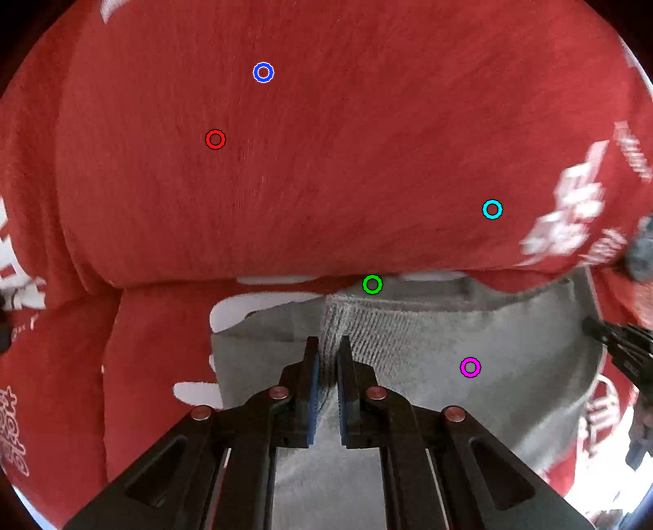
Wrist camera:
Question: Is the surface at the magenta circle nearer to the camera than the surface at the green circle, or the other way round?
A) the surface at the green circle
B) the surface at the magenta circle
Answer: B)

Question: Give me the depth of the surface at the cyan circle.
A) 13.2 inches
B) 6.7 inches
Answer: B)

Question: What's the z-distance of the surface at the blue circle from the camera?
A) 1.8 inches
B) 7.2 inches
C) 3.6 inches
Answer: C)

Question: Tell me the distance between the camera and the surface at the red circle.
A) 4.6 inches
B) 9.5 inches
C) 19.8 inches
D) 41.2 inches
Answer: A)

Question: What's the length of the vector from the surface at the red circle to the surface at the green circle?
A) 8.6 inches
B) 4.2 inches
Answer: A)

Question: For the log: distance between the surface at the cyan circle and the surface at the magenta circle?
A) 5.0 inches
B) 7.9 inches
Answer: A)

